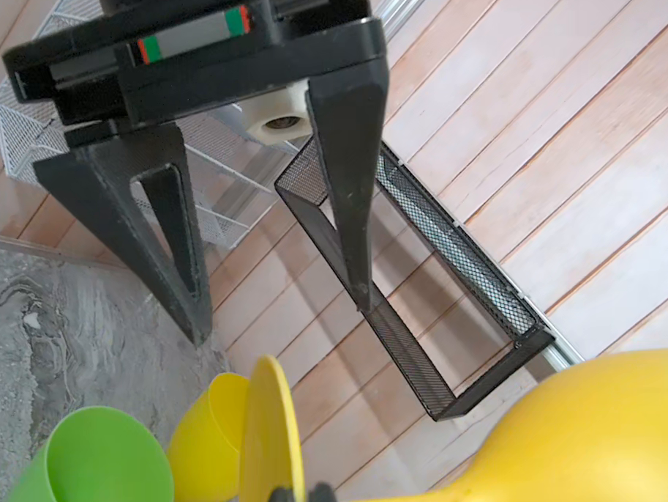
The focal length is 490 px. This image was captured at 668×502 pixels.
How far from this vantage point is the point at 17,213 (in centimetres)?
62.4

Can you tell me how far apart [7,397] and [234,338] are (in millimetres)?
377

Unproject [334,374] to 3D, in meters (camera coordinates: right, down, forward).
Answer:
(-0.003, 0.162, 0.703)

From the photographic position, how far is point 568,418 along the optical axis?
5.39 inches

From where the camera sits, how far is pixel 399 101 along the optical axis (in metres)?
0.730

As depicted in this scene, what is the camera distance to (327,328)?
2.372 ft

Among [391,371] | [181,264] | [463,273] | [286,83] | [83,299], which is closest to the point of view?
[286,83]

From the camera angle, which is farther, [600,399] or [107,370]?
[107,370]

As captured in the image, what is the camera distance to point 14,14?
0.468 meters

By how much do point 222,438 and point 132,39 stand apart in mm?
316

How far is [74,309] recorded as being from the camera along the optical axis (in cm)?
58.1

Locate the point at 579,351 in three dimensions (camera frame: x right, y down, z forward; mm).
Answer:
(272, 104, 574)

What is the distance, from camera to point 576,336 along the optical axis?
578mm

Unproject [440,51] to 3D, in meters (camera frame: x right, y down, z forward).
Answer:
(0.150, -0.271, 0.712)

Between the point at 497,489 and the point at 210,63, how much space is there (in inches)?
4.95

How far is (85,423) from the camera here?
304mm

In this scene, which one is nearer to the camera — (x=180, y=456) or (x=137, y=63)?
(x=137, y=63)

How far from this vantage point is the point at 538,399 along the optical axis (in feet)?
0.483

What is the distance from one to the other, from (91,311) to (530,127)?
1.962 ft

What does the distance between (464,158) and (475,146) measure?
0.81 inches

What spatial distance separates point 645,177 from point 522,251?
15.0 cm

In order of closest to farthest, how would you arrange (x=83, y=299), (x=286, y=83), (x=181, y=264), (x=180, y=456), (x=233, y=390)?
(x=286, y=83) → (x=181, y=264) → (x=180, y=456) → (x=233, y=390) → (x=83, y=299)
